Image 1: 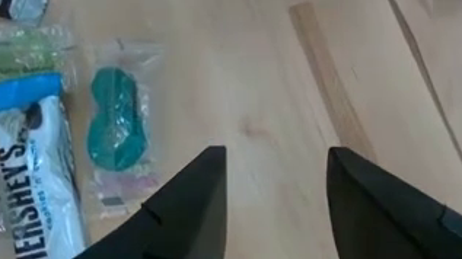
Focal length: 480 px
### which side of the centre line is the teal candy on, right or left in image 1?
Left

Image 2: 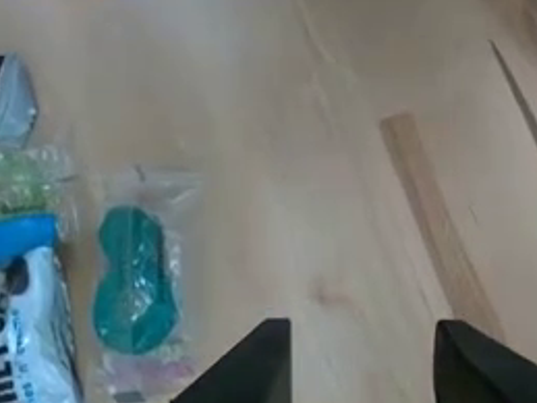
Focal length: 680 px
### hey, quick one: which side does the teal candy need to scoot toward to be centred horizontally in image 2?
Right

